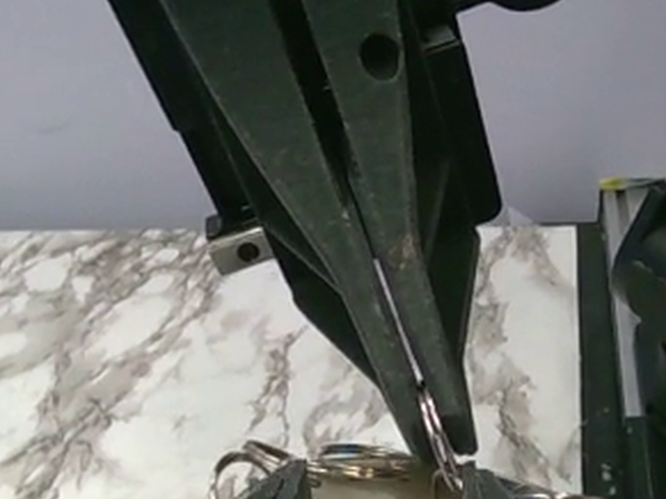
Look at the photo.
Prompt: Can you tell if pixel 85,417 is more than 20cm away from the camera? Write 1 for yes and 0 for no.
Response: 1

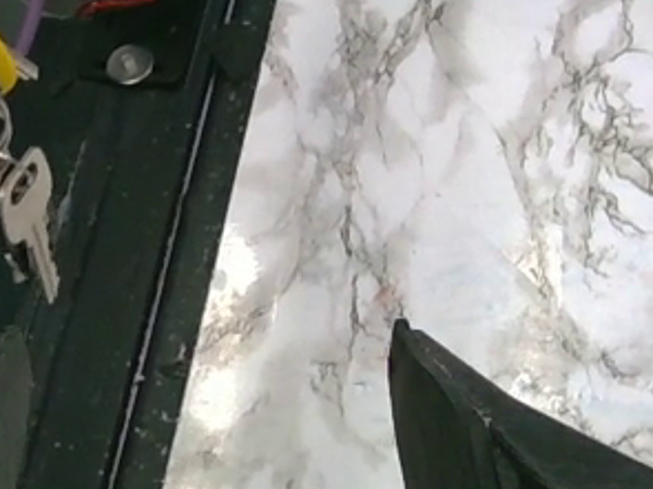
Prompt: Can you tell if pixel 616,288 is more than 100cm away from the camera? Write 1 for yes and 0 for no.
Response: 0

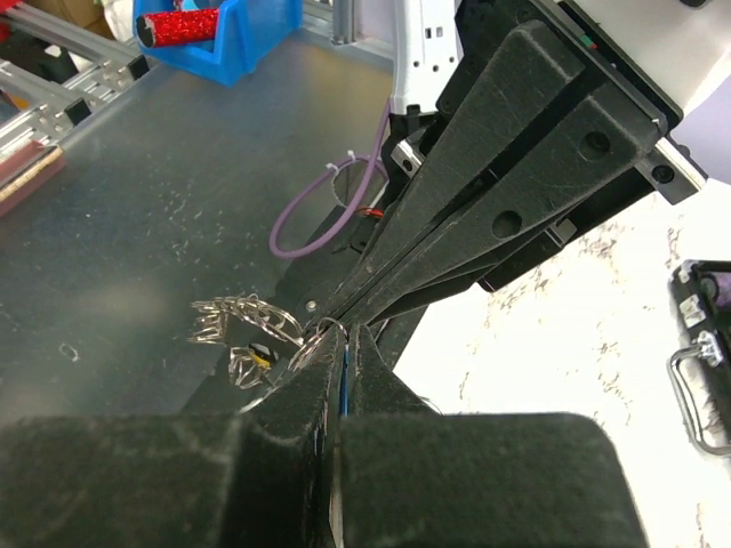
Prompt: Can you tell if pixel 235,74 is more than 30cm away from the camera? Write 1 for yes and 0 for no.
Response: 1

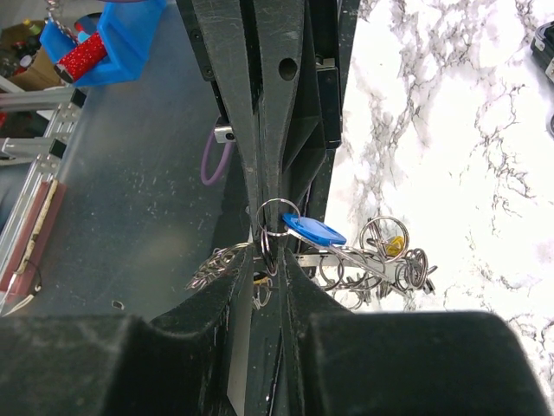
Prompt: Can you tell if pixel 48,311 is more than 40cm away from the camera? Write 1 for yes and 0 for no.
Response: 1

